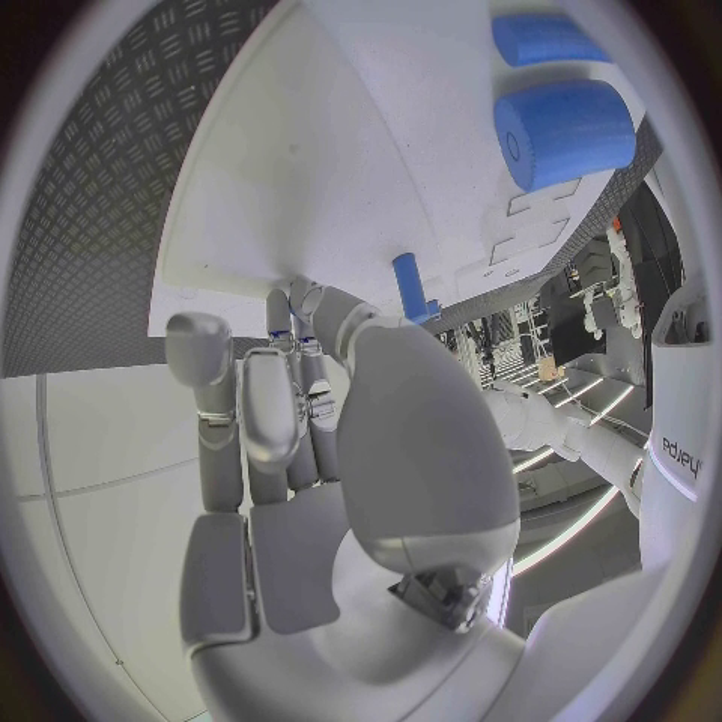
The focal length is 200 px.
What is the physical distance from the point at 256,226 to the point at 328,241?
3.8 cm

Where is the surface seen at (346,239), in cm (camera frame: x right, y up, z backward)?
(-0.4, 5.1, -10.0)

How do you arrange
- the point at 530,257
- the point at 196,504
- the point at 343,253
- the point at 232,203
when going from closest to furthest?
1. the point at 232,203
2. the point at 343,253
3. the point at 530,257
4. the point at 196,504

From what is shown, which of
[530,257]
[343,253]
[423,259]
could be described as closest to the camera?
[343,253]

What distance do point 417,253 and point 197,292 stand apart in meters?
0.154

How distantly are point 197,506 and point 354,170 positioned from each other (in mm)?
1244

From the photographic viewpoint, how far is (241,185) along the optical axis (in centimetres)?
5.4

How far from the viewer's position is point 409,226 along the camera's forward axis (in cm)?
9.9

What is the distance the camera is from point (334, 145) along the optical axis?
5.2 centimetres

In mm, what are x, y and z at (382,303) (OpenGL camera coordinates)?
(30, 50, -213)

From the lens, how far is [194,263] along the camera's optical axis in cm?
7.6

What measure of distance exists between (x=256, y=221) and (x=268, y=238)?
0.037 feet

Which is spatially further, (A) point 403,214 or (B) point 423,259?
(B) point 423,259

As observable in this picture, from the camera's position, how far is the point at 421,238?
0.368ft

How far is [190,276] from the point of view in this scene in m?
0.080

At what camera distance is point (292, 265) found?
0.108 m

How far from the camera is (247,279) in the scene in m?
0.104

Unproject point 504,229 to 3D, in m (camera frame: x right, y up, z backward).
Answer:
(0.104, 0.074, -0.107)

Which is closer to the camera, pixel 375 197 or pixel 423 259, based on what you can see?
pixel 375 197

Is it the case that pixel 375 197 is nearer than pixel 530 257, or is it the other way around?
pixel 375 197

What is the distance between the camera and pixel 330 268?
0.123 meters

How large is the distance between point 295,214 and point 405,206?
51mm
